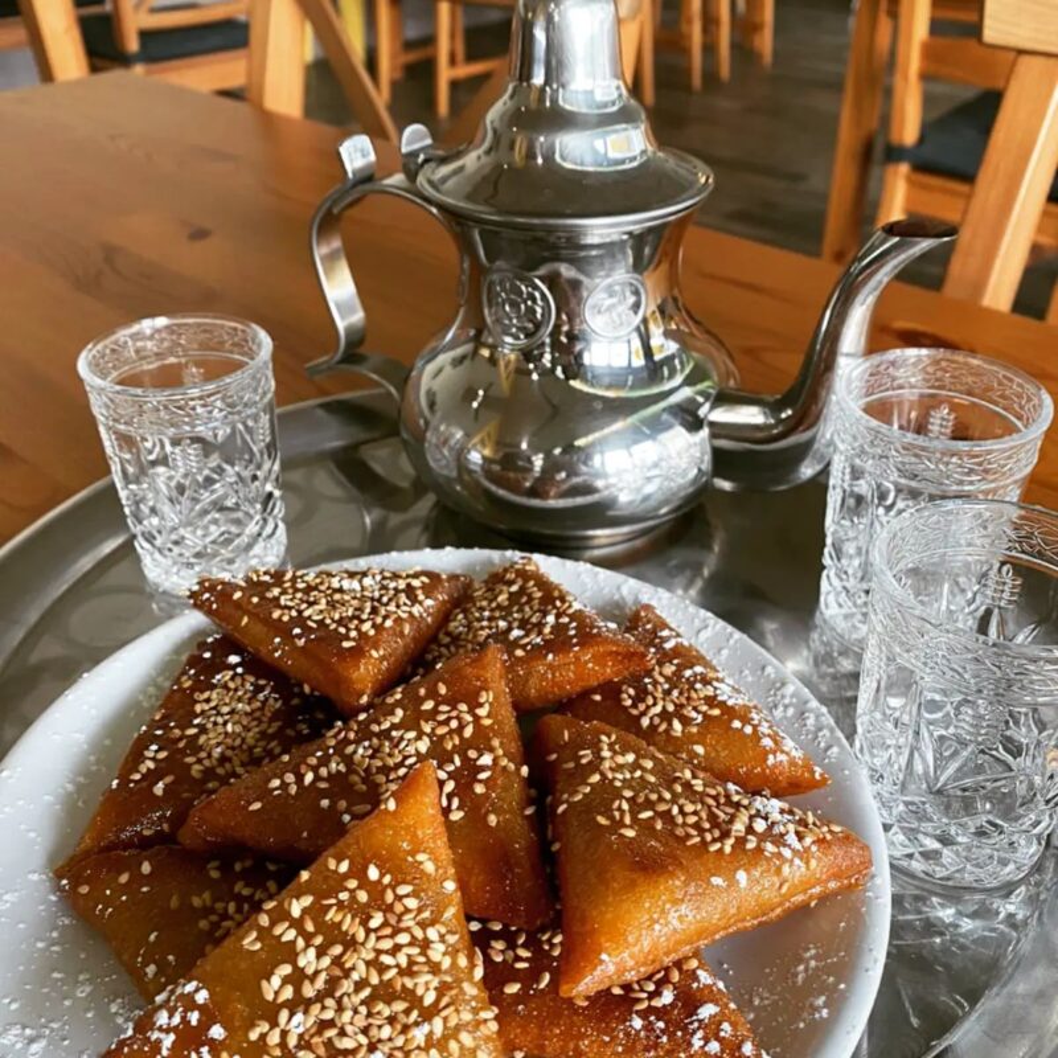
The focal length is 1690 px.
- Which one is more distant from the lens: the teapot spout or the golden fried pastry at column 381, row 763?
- The teapot spout.
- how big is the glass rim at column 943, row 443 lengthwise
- 5.9 cm.
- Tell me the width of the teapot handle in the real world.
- 4.6 cm.
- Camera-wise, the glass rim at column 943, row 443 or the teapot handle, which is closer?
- The glass rim.
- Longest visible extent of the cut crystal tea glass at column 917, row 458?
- 9.2 cm.
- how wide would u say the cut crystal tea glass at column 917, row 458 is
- 5.8 cm.
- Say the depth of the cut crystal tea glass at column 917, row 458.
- 46.0 cm.
